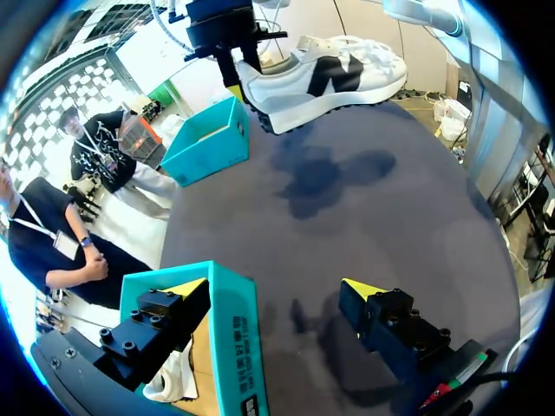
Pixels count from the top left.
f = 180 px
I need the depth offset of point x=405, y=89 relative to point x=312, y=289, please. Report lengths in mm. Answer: About 1375 mm further away.
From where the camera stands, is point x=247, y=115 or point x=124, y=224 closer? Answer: Closer: point x=247, y=115
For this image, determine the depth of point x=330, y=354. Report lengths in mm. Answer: Roughly 238 mm.
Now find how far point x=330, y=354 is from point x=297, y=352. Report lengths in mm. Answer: About 60 mm, straight-line.
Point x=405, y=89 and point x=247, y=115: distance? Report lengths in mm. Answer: Close to 2572 mm.
